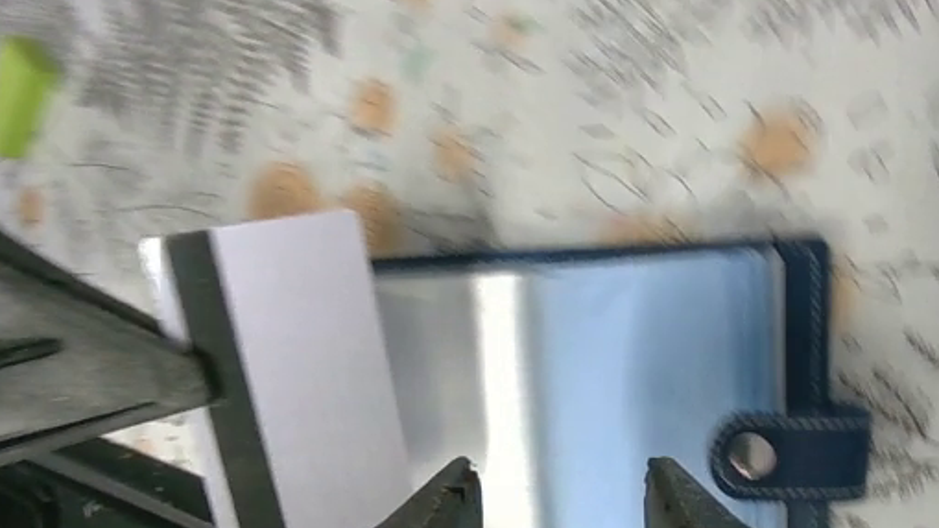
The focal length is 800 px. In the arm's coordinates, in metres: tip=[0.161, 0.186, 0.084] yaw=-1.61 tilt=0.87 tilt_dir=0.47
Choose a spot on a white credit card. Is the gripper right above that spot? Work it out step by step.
White credit card: at (262, 285)
Where the gripper would land: (701, 411)
Gap right in the image ≈ -0.089 m
Gap up in the image ≈ 0.034 m
Image right, in the arm's axes = (cos(yaw), sin(yaw)) = (cos(-1.61), sin(-1.61)) = (-0.039, -0.999)
Image up, in the arm's axes = (-sin(yaw), cos(yaw)) = (0.999, -0.039)
Move = gap right · image right + gap up · image up = -0.089 · (-0.039, -0.999) + 0.034 · (0.999, -0.039) = (0.037, 0.088) m
Goal = tip + move = (0.161, 0.186) + (0.037, 0.088) = (0.198, 0.274) m
Distance to move = √(0.037² + 0.088²) = 0.095 m
Lined up (within 0.02 m)? 0.095 ≥ 0.02, so no
